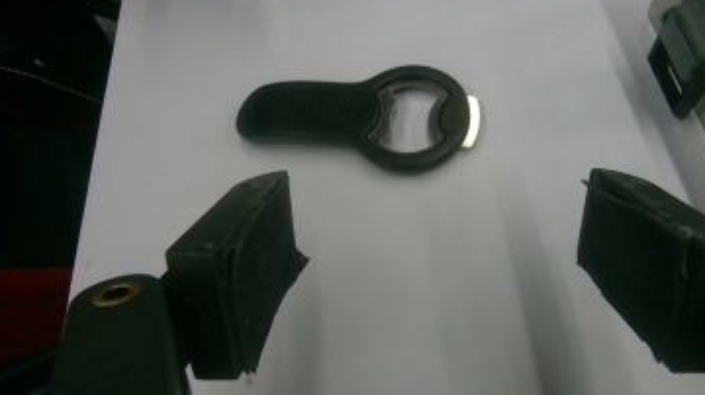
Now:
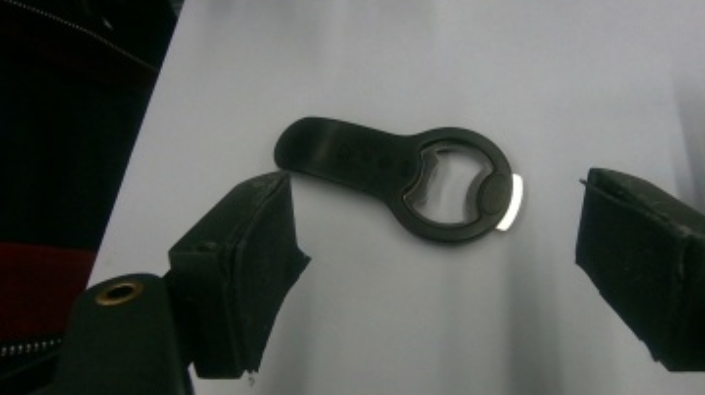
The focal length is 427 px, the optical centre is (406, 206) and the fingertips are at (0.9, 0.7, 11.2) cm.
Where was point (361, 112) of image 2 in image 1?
[314, 70]
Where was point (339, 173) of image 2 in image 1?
[302, 127]
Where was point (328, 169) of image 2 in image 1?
[290, 127]
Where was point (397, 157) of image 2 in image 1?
[355, 102]
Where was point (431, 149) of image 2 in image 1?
[387, 90]
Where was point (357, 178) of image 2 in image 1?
[321, 128]
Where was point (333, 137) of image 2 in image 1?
[291, 98]
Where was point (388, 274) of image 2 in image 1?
[367, 210]
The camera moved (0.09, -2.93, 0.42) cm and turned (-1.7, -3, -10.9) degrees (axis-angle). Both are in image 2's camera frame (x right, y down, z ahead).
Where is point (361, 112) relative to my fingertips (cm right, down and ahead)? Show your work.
Match in image 1: (314, 70)
Lens distortion: small
With the camera's turn undone = (314, 70) rotated by (1.7, 3, 10.9) degrees = (365, 44)
Disparity in y = 44 − 112 = -68 px
Pixels from centre = 44 − 206 = -162 px
Depth = (focal length × move down − pixels from centre × move ahead) / disparity = (427 × (-2.93) − (-162) × 0.42) / (-68) = (-1251.11 − (-68.04)) / (-68) = -1183.07 / (-68) = 17.4 cm
Right of the camera = (x − centre x) × depth / focal length = (361 − 406) × 17.4 / 427 = -1.8 cm
Down from the camera = (y − centre y) × depth / focal length = (112 − 206) × 17.4 / 427 = -3.8 cm
From the fingertips = (right, down, depth) − fingertips = (-1.8, -3.8, 17.4) − (0.9, 0.7, 11.2) = (-2.7, -4.5, 6.2) cm
Between the fingers? no
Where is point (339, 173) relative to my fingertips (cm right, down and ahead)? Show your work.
Match in image 1: (302, 127)
Lens distortion: small
With the camera's turn undone = (302, 127) rotated by (1.7, 3, 10.9) degrees = (343, 99)
Disparity in y = 99 − 173 = -74 px
Pixels from centre = 99 − 206 = -107 px
Depth = (focal length × move down − pixels from centre × move ahead) / disparity = (427 × (-2.93) − (-107) × 0.42) / (-74) = (-1251.11 − (-44.94)) / (-74) = -1206.17 / (-74) = 16.3 cm
Right of the camera = (x − centre x) × depth / focal length = (339 − 406) × 16.3 / 427 = -2.6 cm
Down from the camera = (y − centre y) × depth / focal length = (173 − 206) × 16.3 / 427 = -1.3 cm
From the fingertips = (right, down, depth) − fingertips = (-2.6, -1.3, 16.3) − (0.9, 0.7, 11.2) = (-3.5, -2.0, 5.1) cm
Between the fingers? no
